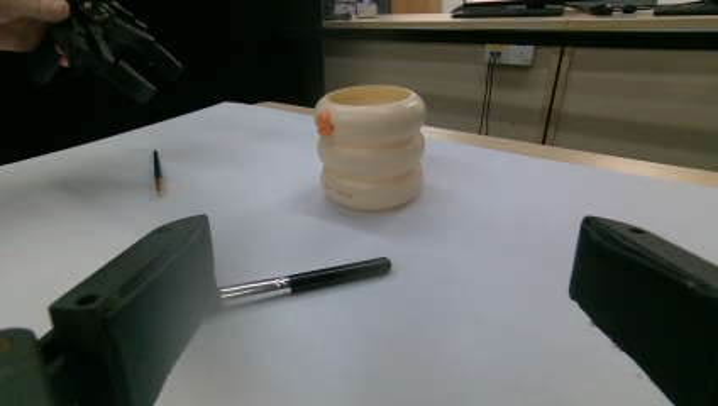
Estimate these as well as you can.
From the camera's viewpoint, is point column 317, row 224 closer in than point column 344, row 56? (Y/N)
Y.
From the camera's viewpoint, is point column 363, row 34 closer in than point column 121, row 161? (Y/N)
N.
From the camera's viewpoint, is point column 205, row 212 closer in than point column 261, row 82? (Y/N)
Y.
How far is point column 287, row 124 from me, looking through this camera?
Approximately 59.6 centimeters.
